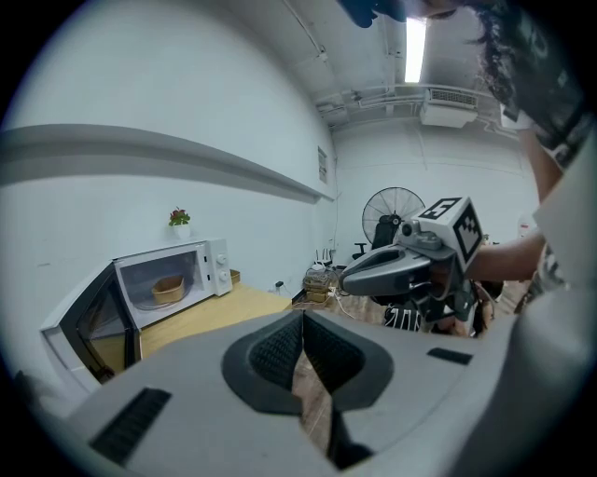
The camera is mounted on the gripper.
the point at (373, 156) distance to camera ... 92.6 inches
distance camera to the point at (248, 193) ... 43.3 inches
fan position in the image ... (393, 213)
